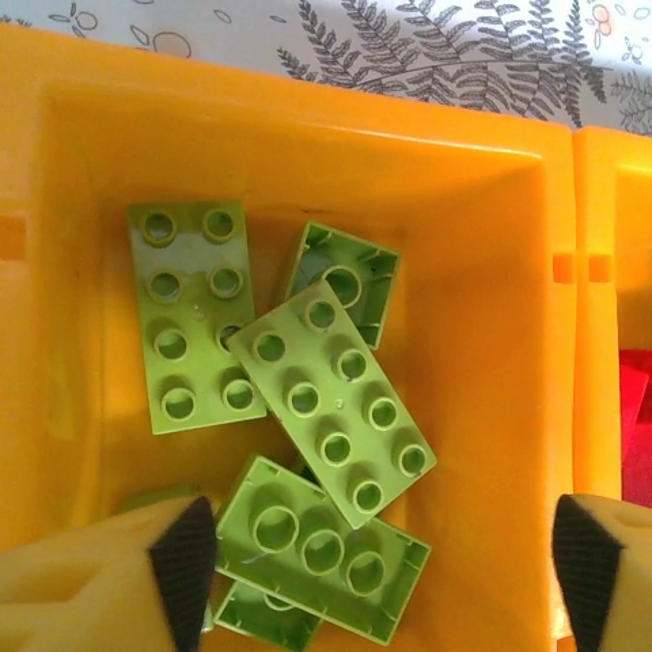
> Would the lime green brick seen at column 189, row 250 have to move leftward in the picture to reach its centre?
No
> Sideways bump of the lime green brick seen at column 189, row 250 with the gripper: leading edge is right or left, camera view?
Left
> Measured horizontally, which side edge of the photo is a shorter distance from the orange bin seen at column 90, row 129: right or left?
Left
